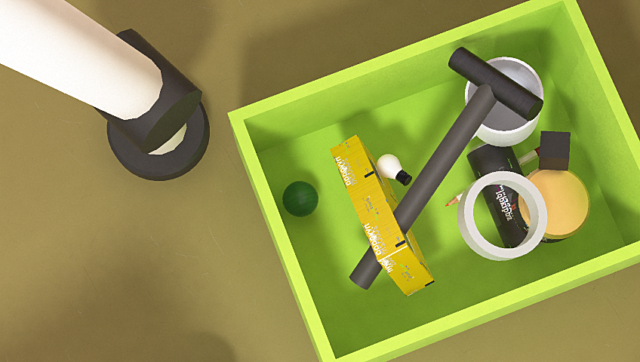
> How much distance separates the camera from the can near x=558, y=203?
A) 2.47 meters B) 4.29 meters C) 1.42 meters D) 7.46 meters
C
> Farther one, the hammer near x=454, y=142 or the surface at x=50, y=57?
A) the hammer near x=454, y=142 B) the surface at x=50, y=57
A
> Give the depth of the ball near x=300, y=198 relative to the camera.
A) 2.22 meters B) 1.47 meters C) 5.09 meters D) 3.36 meters
B
